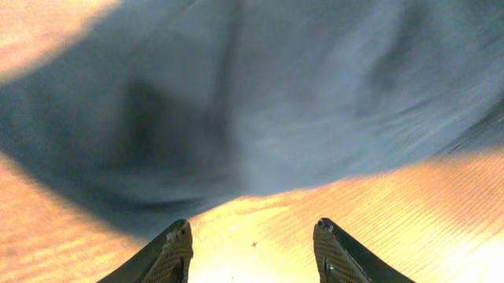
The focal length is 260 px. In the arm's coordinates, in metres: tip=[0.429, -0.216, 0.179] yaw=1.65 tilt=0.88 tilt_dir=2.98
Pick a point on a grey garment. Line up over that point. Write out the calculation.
Grey garment: at (217, 101)
Spot straight below the gripper: (203, 241)
Gap right in the image ≈ 0.004 m
Gap up in the image ≈ 0.160 m
Image right, in the arm's axes = (cos(yaw), sin(yaw)) = (cos(1.65), sin(1.65)) = (-0.079, 0.997)
Image up, in the arm's axes = (-sin(yaw), cos(yaw)) = (-0.997, -0.079)
Move = gap right * image right + gap up * image up = 0.004 * (-0.079, 0.997) + 0.160 * (-0.997, -0.079) = (-0.160, -0.009) m
Target = tip + move = (0.429, -0.216) + (-0.160, -0.009) = (0.269, -0.225) m
Distance to move = sqrt((-0.160)^2 + (-0.009)^2) = 0.160 m
Lined up before moving (within 0.02 m)? 0.160 >= 0.02, so no
